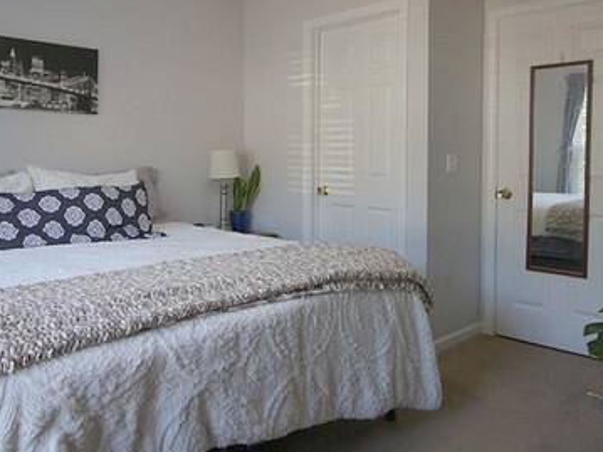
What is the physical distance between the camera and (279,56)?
3.90 metres

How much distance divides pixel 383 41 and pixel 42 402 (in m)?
2.88

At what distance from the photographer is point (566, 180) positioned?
346 centimetres

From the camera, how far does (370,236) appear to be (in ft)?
11.6

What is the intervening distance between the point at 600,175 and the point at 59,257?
119 inches

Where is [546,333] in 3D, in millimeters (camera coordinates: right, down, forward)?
(1490, 641, 3626)

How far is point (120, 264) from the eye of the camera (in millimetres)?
2075

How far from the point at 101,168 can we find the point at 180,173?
626 mm

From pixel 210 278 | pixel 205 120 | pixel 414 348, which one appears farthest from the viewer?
pixel 205 120

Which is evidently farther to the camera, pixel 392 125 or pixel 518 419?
pixel 392 125

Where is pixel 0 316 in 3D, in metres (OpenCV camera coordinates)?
(-0.76, 0.23, 1.29)

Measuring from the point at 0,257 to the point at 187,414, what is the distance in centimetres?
120

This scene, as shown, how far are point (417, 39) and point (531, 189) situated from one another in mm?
1216

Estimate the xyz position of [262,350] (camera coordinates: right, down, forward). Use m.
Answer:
(-0.13, 0.39, 1.73)

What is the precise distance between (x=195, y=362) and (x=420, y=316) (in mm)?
1141

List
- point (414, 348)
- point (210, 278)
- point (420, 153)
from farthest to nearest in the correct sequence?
point (420, 153) → point (414, 348) → point (210, 278)

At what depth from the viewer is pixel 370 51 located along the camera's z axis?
11.2ft

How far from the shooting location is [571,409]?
2.76m

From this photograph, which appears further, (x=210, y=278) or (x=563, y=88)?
(x=563, y=88)

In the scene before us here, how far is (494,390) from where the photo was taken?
2930 millimetres

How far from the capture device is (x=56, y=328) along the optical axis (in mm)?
1286

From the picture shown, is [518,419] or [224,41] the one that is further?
[224,41]

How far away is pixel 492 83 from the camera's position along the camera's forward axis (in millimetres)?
3612
